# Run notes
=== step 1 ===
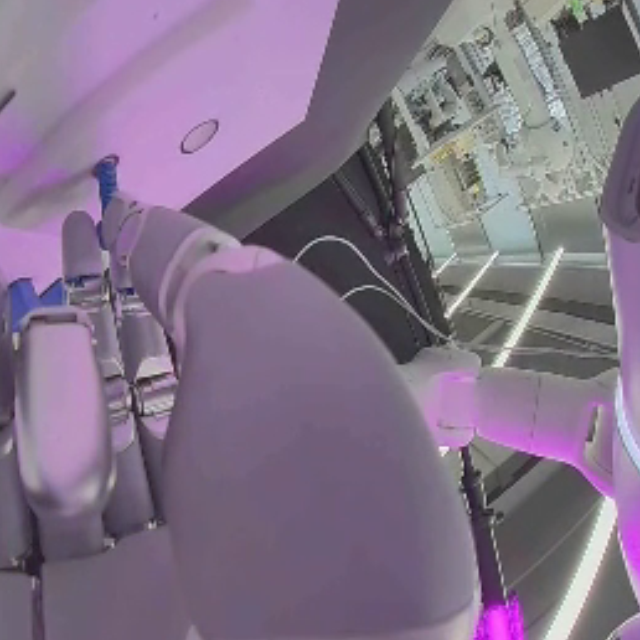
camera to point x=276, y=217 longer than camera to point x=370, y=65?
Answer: Yes
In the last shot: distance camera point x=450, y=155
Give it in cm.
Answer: Roughly 321.9 cm.
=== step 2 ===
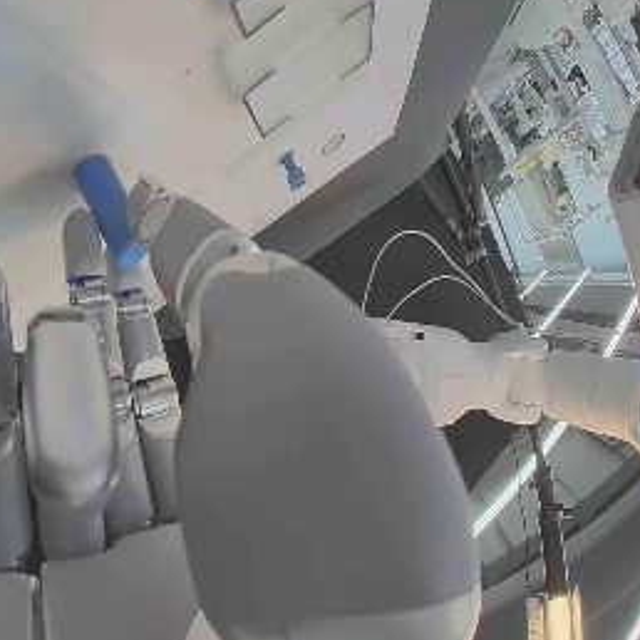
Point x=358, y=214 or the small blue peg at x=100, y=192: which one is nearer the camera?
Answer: Pretty sure it's the small blue peg at x=100, y=192.
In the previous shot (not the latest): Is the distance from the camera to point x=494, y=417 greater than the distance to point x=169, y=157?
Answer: Yes
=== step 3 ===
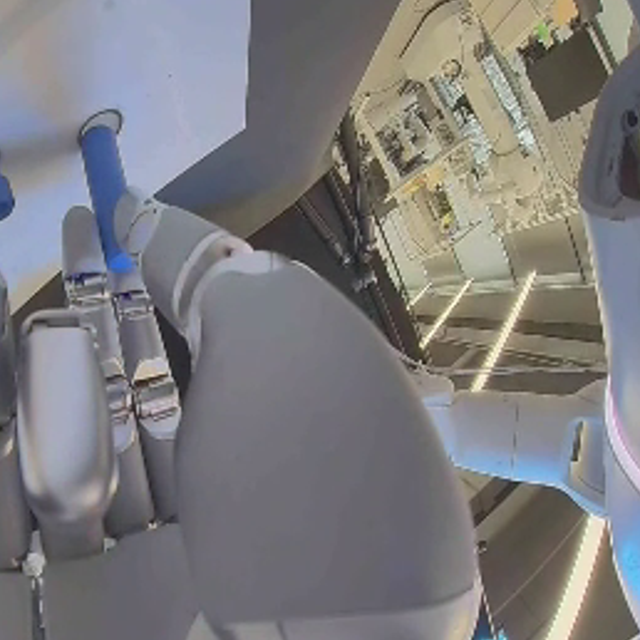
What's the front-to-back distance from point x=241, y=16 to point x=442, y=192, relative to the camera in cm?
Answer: Estimated 335.5 cm.
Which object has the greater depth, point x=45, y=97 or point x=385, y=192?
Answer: Point x=385, y=192 is the more distant one.
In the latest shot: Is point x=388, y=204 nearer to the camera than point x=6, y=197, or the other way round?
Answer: Point x=6, y=197 is closer.
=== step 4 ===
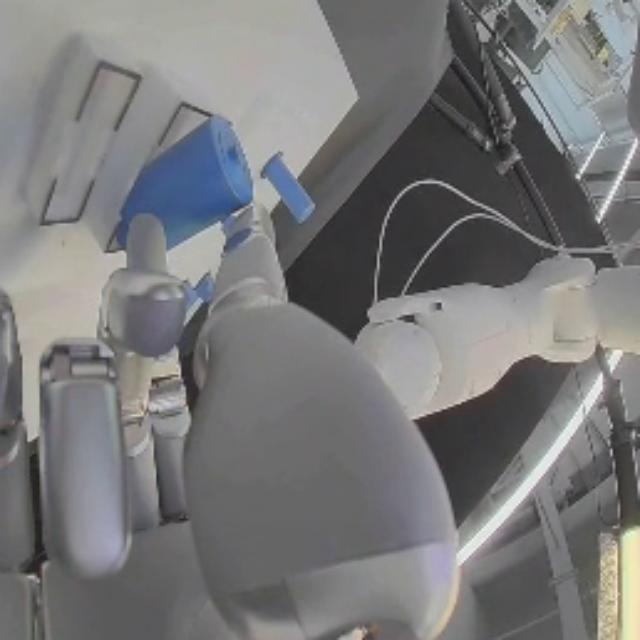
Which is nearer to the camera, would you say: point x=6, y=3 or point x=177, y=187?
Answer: Should be point x=6, y=3.
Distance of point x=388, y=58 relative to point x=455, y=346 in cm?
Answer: Estimated: 25.0 cm.
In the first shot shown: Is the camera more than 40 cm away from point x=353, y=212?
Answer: Yes
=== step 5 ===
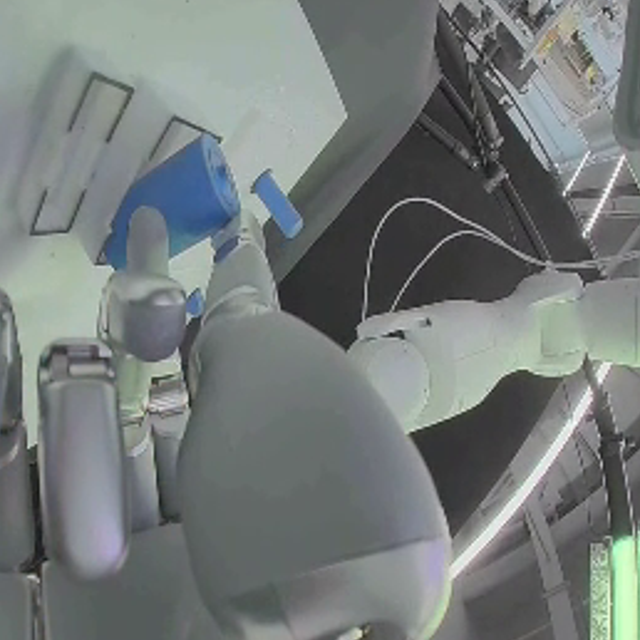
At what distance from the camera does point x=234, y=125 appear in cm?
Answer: Roughly 17.4 cm from the viewpoint.
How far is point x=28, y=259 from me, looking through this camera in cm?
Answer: The depth is 10.5 cm.
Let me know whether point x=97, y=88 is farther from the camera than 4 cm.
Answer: Yes
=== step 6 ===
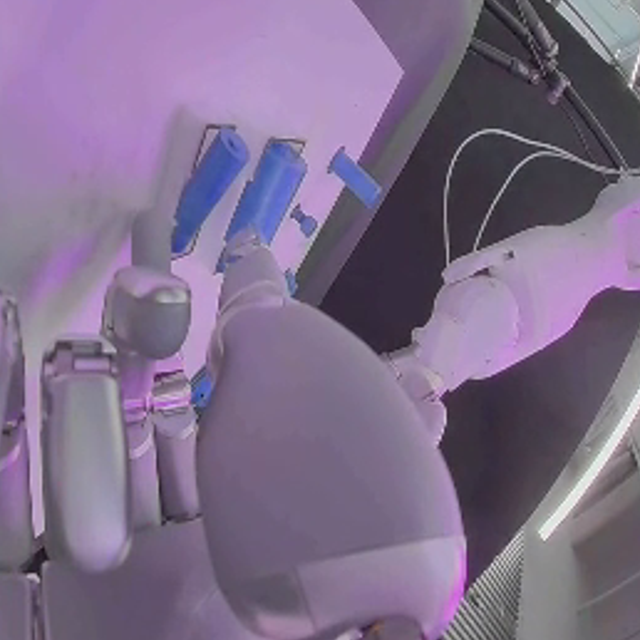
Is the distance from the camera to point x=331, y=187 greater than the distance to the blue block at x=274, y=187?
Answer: Yes
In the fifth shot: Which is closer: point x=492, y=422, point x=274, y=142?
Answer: Point x=274, y=142 is nearer.
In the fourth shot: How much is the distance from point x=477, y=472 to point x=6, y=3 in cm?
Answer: It's about 132.6 cm.
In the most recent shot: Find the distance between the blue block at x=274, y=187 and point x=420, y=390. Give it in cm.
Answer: Straight line: 30.8 cm.
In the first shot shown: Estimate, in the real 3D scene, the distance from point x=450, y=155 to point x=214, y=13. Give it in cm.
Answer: It comes to 363.7 cm.
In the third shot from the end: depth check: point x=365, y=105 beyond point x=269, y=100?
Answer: Yes
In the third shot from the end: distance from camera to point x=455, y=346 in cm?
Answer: Maybe 37.5 cm.
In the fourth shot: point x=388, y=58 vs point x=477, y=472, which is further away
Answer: Point x=477, y=472, I'd say.
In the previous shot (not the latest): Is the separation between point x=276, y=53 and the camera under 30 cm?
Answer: Yes
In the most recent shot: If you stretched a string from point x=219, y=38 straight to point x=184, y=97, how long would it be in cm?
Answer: roughly 2.2 cm
